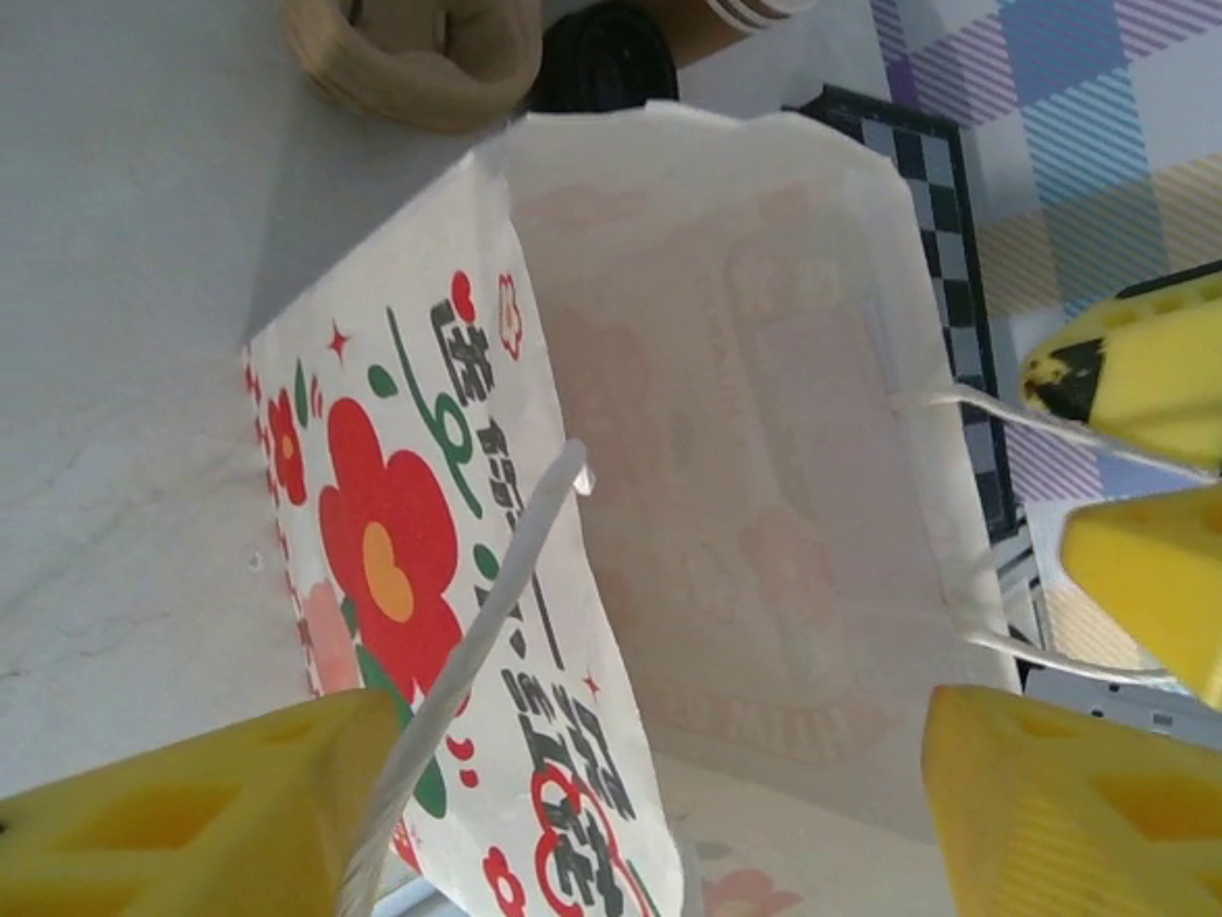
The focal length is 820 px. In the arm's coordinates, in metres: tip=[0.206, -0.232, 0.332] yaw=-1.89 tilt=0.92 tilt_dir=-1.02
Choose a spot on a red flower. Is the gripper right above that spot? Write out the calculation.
Red flower: pixel (287, 464)
Spot straight below the gripper: (155, 629)
Offset right in the image ≈ 0.033 m
Offset up in the image ≈ 0.065 m
Image right, in the arm's axes = (cos(yaw), sin(yaw)) = (cos(-1.89), sin(-1.89)) = (-0.314, -0.949)
Image up, in the arm's axes = (-sin(yaw), cos(yaw)) = (0.949, -0.314)
Move = offset right * image right + offset up * image up = 0.033 * (-0.314, -0.949) + 0.065 * (0.949, -0.314) = (0.051, -0.052) m
Goal = tip + move = (0.206, -0.232) + (0.051, -0.052) = (0.257, -0.284) m
Length of the move = sqrt(0.051^2 + (-0.052)^2) = 0.073 m
Lined up (within 0.02 m)? 0.073 >= 0.02, so no
